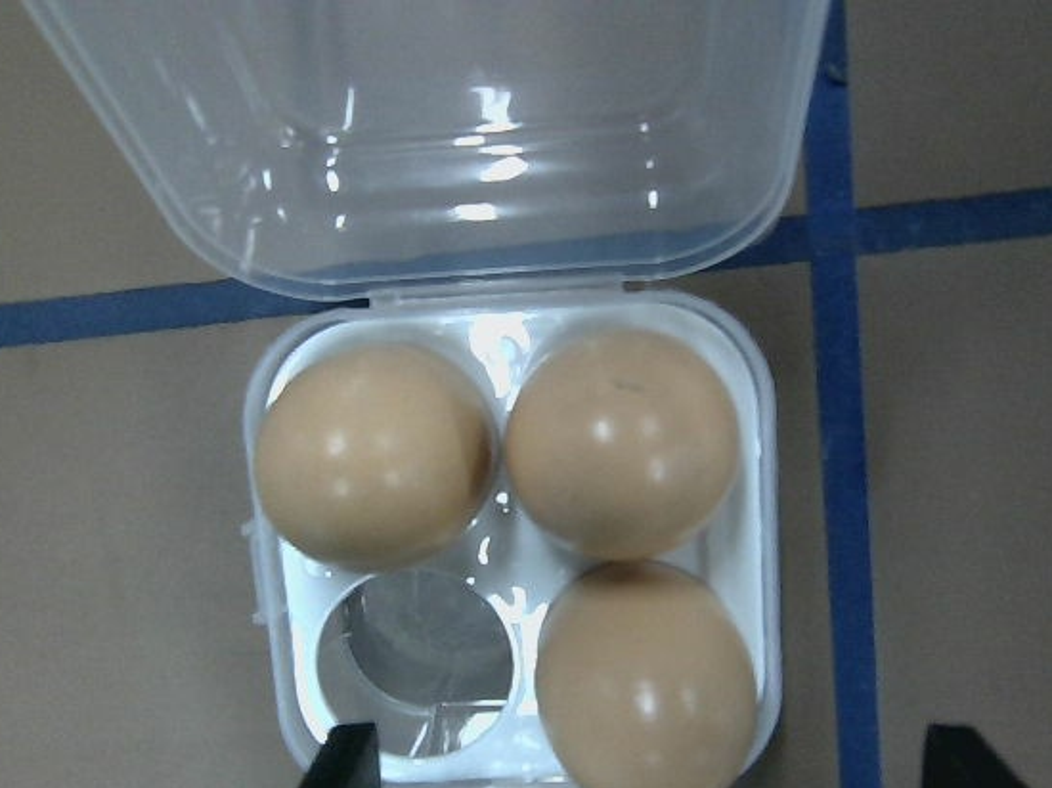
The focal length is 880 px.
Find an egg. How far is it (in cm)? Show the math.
Position in the image: (643, 668)
Endpoints: (536, 691), (756, 691)
Size in pixels = 756 - 536 = 220 px
Real size ≈ 4.0 cm
Distance = focal length × real size / size in pixels = 880 × 4.0 / 220 = 16.0 cm
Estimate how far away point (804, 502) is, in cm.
20.5
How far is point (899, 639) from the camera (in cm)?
20.9
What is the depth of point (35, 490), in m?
0.213
